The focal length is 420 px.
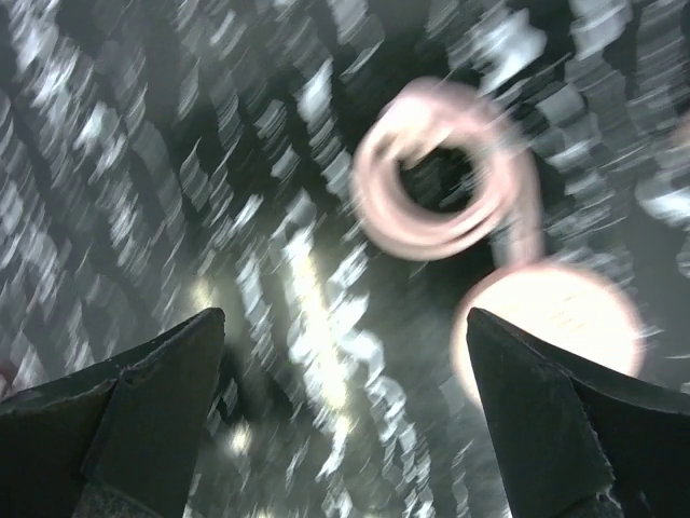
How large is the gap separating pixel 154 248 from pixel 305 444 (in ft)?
0.664

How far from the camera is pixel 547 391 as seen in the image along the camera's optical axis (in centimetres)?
9.0

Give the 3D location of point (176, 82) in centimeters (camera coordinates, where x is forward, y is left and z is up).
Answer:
(31.8, 13.2, 13.7)

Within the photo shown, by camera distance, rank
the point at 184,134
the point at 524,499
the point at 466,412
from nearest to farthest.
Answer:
the point at 524,499
the point at 466,412
the point at 184,134

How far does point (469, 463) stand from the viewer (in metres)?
0.310

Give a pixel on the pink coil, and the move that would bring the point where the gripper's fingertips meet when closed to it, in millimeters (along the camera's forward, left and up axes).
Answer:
(442, 183), offset (132, -64, 72)

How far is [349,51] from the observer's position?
28.3 cm

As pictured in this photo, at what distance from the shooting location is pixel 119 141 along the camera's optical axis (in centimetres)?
33.9

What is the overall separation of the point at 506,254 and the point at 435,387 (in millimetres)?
109

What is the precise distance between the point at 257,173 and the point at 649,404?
0.287 metres

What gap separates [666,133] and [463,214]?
12.5 cm

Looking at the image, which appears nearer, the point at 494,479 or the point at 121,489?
the point at 121,489

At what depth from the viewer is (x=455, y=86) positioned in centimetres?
27.0

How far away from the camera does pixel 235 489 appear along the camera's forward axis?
1.206 ft

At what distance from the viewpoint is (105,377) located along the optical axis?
3.43 inches

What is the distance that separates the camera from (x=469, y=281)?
288mm

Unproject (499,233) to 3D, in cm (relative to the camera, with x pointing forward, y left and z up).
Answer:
(27.8, -9.9, 2.0)
